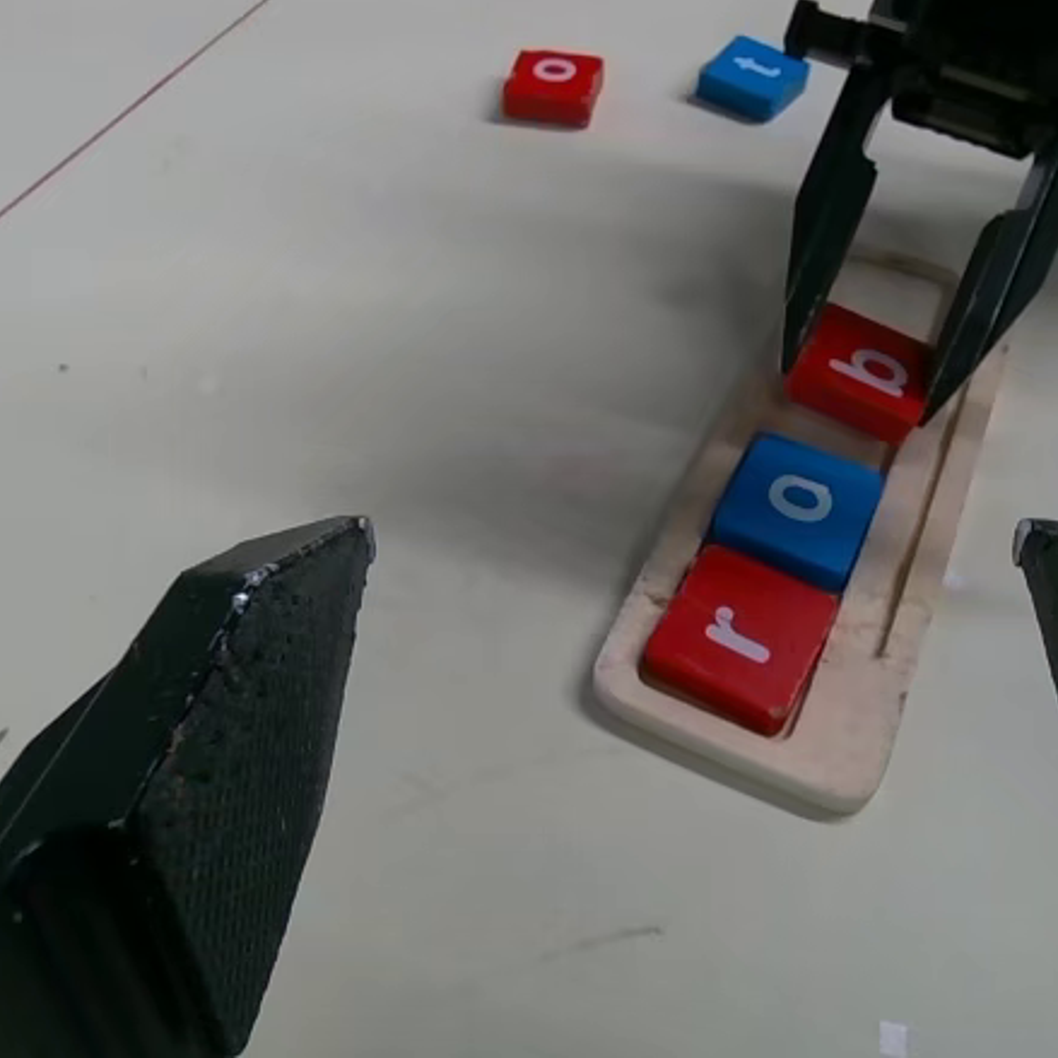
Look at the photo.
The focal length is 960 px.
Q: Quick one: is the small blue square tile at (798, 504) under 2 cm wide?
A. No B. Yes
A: A.
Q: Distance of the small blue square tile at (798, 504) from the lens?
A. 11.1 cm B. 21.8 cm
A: B.
